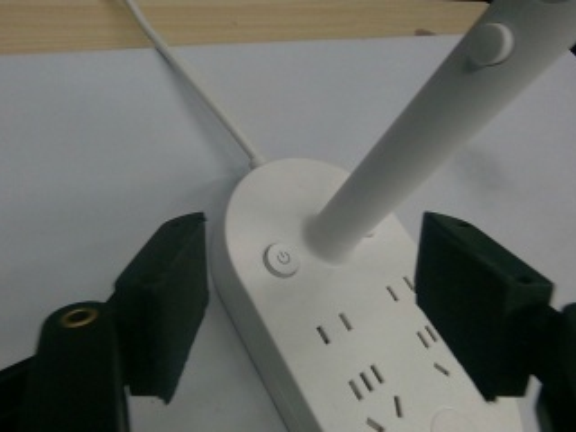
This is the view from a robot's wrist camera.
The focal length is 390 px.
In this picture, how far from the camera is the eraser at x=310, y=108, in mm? no eraser in view
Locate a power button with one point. x=283, y=261
